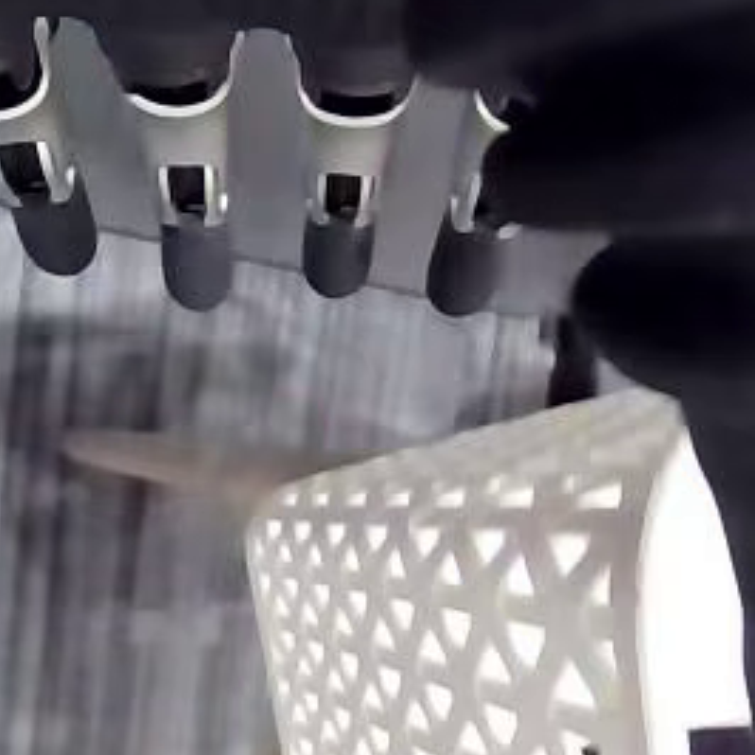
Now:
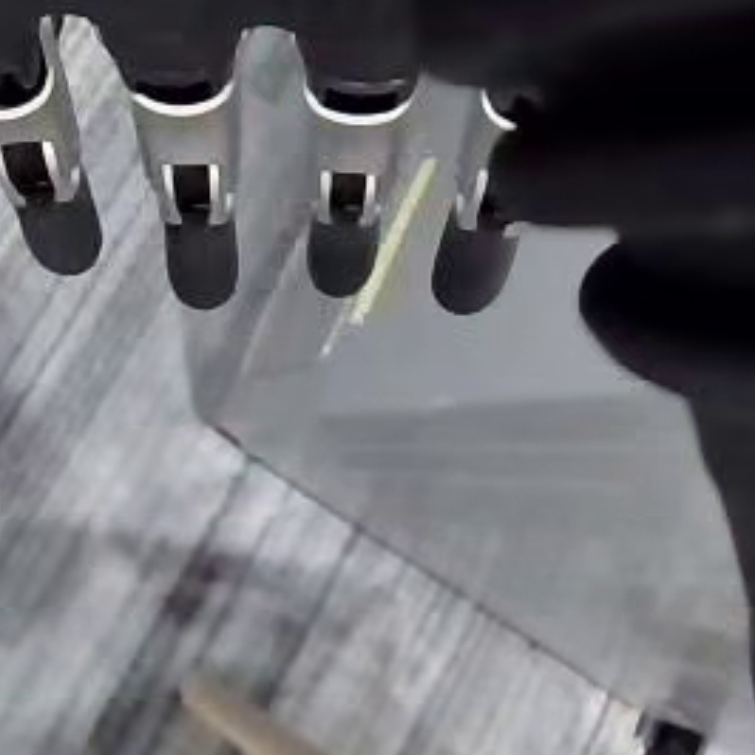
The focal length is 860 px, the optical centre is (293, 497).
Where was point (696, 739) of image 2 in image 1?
hidden
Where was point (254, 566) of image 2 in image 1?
[83, 317]
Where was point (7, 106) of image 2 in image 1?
on the gripper
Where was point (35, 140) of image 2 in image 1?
on the gripper
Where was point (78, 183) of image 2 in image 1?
on the gripper
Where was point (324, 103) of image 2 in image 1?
on the gripper
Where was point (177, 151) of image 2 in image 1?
on the gripper
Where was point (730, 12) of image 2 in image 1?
on the gripper
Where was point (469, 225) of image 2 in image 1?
on the gripper
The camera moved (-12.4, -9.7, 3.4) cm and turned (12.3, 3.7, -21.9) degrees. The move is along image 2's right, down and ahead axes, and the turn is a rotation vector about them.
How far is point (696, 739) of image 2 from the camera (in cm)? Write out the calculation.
Match in image 1: hidden, so can't triangulate
Estimated depth ≈ 75.5 cm
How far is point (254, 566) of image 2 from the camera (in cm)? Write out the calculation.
Match in image 1: (83, 317)
Lens distortion: small
Corrected for the turn = (83, 317) rotated by (-12.3, -3.7, 21.9) degrees = (79, 424)
Parallax in x = 79 - 254 = -175 px
Pixels from centre = 79 - 293 = -214 px
Depth = (focal length * move right - pixels from centre * move ahead) / parallax = (860 * (-12.4) - (-214) * 3.4) / (-175) = (-10664 - (-727.6)) / (-175) = -9936.4 / (-175) = 56.8 cm
